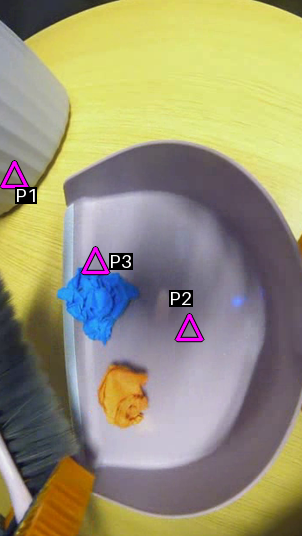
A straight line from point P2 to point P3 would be 8.2 cm long.
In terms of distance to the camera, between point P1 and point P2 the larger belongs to point P1.
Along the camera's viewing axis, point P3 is 18.1 cm out.
